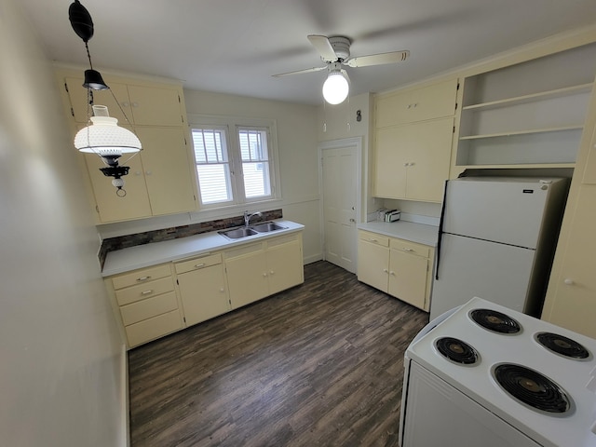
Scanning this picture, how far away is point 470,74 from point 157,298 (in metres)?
3.71

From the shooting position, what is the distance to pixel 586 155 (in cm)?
164

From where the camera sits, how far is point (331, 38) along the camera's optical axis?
1696 millimetres

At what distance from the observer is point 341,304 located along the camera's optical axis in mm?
3016

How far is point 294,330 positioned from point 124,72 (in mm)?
2957

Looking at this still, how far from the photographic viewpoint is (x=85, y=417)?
37.6 inches

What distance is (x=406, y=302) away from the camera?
2906mm

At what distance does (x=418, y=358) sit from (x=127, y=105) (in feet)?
9.70

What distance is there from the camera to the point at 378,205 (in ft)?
11.6

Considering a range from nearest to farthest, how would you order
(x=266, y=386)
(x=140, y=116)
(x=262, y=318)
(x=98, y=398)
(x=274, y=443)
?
1. (x=98, y=398)
2. (x=274, y=443)
3. (x=266, y=386)
4. (x=140, y=116)
5. (x=262, y=318)

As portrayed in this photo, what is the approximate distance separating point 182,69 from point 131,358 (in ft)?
8.96

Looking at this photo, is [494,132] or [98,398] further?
[494,132]

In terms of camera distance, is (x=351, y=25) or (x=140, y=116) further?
(x=140, y=116)

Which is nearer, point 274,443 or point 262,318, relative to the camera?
point 274,443

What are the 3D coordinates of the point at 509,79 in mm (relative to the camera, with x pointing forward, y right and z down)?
(2273, 1991, -1352)

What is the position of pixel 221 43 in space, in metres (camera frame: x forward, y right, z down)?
(1.74, -0.55, -1.29)

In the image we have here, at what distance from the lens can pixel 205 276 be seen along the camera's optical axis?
262 centimetres

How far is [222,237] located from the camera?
2922 millimetres

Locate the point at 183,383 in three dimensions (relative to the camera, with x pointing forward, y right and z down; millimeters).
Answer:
(2014, -950, 1330)

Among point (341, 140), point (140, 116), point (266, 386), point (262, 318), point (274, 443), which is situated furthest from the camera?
point (341, 140)

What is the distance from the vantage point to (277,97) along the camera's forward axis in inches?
127

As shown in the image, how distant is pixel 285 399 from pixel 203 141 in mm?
2827

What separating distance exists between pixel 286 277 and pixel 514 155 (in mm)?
2795
